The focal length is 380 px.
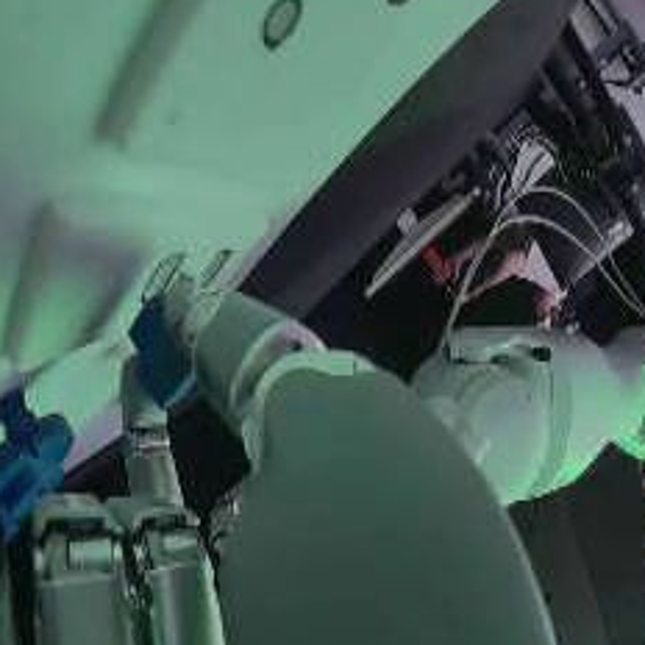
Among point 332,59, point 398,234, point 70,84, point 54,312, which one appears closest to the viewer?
point 70,84

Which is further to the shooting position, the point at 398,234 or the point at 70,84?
the point at 398,234

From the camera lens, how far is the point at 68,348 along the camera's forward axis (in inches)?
4.45

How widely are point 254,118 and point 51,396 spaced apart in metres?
0.126

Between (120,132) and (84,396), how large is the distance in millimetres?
140

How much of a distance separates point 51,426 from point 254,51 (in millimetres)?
155

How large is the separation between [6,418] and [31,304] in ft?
0.172

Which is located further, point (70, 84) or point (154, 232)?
point (154, 232)

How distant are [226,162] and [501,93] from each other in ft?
1.300

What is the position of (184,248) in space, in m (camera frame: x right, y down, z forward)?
(-0.050, -0.024, 0.138)

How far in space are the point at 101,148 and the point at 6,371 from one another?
73 mm

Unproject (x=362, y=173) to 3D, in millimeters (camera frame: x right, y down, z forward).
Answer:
(30, -85, 273)

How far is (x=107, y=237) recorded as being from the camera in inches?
3.81

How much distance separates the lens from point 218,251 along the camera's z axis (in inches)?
6.46

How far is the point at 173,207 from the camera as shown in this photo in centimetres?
11.7

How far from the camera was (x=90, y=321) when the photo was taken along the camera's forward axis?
0.115 meters

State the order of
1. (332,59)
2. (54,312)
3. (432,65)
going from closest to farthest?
(54,312)
(332,59)
(432,65)

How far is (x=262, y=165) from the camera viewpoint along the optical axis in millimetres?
144

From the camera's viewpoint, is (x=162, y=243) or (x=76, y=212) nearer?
(x=76, y=212)

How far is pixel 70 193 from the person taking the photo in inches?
3.17

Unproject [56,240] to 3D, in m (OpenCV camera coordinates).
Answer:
(-0.063, -0.020, 0.079)

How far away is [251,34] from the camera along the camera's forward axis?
0.084 meters

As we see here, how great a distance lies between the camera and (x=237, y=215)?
15.7cm
